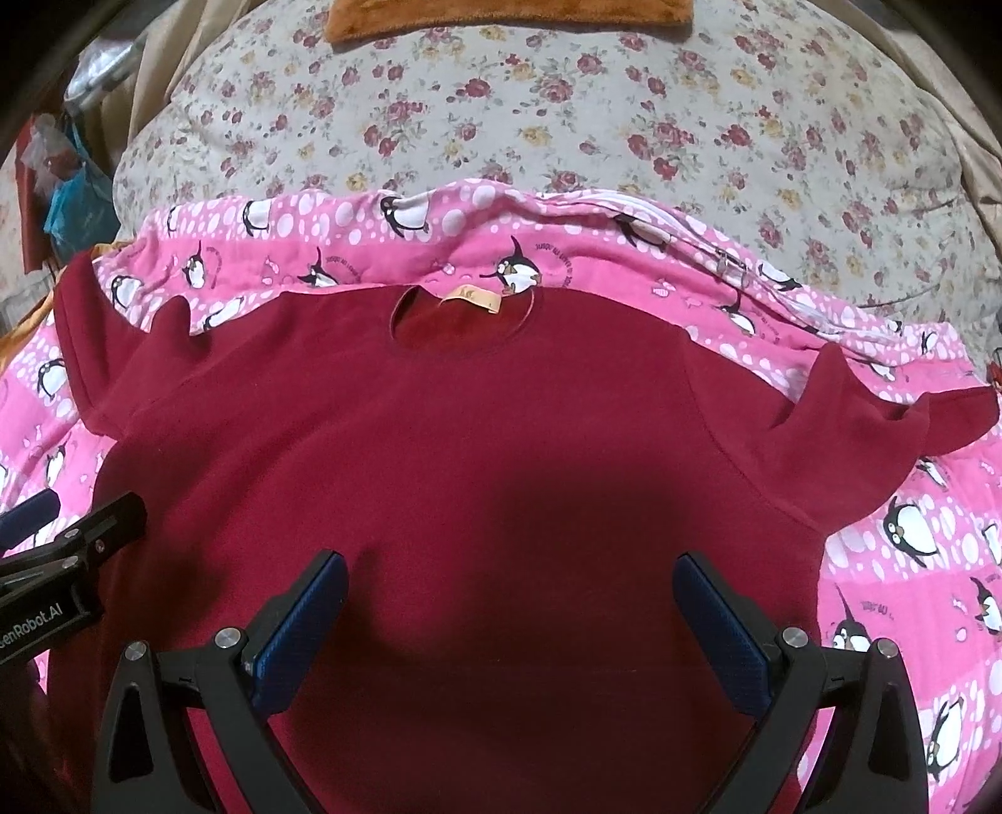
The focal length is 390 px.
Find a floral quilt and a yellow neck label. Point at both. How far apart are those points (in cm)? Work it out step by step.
Floral quilt: pixel (563, 113), depth ≈ 24.9 cm
Yellow neck label: pixel (470, 299), depth ≈ 26.7 cm
Offset across the image ≈ 20.6 cm
Depth offset = 26.7 - 24.9 = 1.8 cm
Straight-line distance = √(offset across the image² + depth offset²) = √(20.6² + 1.8²) = 20.7 cm
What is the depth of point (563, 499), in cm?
14.6
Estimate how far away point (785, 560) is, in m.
0.116
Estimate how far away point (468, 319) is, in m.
0.259
